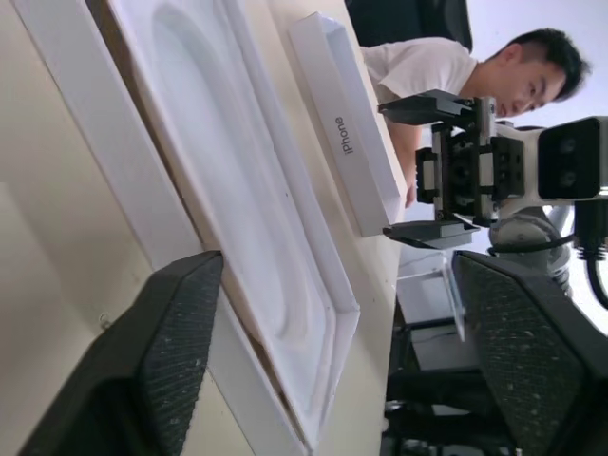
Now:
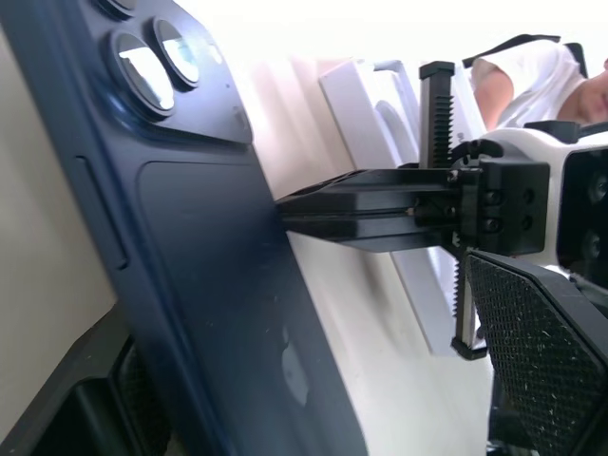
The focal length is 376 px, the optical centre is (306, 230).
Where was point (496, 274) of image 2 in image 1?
on the gripper
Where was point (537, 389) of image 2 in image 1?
on the gripper
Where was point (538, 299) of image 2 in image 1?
on the gripper
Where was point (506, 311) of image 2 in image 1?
on the gripper
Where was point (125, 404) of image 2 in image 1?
on the gripper
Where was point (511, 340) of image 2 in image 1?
on the gripper
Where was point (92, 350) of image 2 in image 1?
on the gripper
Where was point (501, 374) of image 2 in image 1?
on the gripper
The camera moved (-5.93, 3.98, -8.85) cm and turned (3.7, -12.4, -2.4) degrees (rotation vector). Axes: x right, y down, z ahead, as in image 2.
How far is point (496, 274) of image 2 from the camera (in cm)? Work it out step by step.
Match in image 1: it moves with the camera, so can't triangulate
Estimated depth ≈ 8.7 cm
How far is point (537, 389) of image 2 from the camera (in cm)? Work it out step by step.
Match in image 1: it moves with the camera, so can't triangulate
Estimated depth ≈ 6.9 cm
